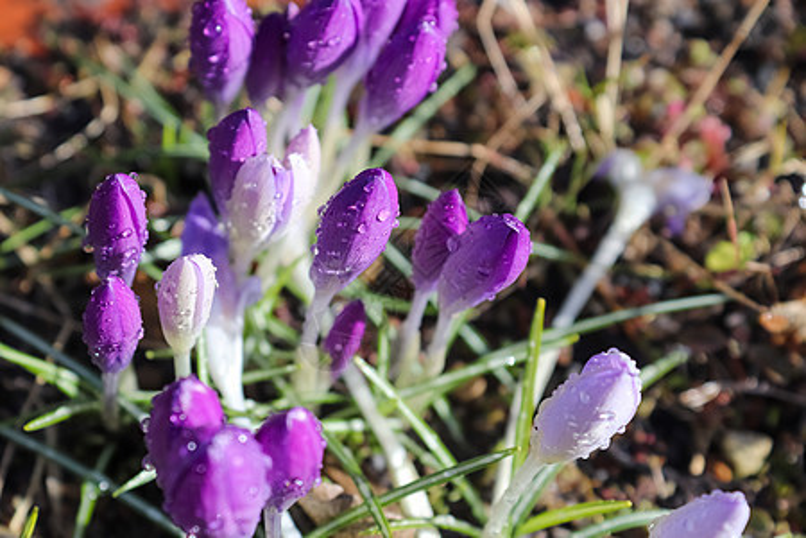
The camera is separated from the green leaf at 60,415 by 39.8 cm.
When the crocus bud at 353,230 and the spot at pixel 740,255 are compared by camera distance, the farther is the spot at pixel 740,255.
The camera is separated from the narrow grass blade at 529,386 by 38.2 cm.
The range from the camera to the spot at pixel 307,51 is 40.0 cm.
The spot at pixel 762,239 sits 51.9 cm from the camera.
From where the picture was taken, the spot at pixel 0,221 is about 49.6 cm away.
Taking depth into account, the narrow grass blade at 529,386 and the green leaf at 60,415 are 12.8 cm apart.
